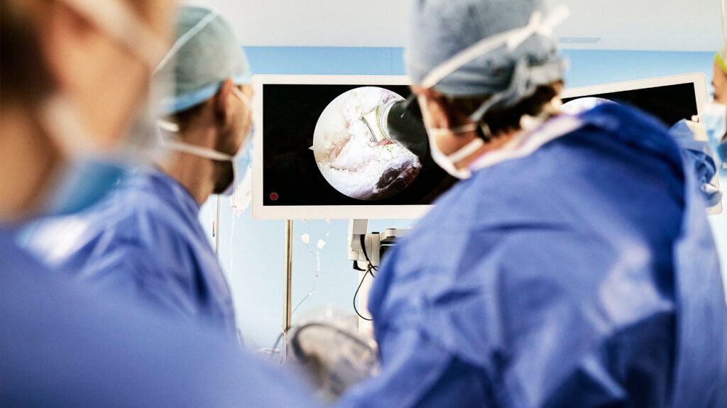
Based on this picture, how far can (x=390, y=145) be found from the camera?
77.2 inches

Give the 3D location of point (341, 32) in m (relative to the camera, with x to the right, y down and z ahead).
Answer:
(-0.16, -1.22, 4.35)

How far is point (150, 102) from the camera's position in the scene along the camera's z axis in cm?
42

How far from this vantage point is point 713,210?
1.93 meters

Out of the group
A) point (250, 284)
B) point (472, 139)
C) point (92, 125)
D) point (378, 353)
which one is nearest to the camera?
point (92, 125)

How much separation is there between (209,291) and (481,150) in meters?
0.52

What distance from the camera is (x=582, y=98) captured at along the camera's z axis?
2088 millimetres

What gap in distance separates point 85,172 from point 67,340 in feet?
0.55

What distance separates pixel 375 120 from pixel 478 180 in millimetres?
1117

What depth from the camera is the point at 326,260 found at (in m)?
4.30

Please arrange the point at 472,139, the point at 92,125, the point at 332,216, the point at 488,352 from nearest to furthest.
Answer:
the point at 92,125
the point at 488,352
the point at 472,139
the point at 332,216

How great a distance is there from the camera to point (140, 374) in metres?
0.25

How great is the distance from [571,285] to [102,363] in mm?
602

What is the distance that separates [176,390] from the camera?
0.84 feet

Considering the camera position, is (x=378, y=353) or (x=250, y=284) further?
(x=250, y=284)

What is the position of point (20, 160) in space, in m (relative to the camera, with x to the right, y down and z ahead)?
(-0.16, -0.02, 0.29)

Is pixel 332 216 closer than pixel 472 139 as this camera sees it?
No

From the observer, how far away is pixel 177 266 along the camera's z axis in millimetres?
820

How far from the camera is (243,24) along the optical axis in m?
4.14

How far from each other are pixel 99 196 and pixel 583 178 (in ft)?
2.07

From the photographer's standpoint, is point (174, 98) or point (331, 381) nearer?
point (331, 381)

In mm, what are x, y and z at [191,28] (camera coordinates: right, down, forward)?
(-276, -282, 978)

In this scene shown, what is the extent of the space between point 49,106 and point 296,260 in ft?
13.4
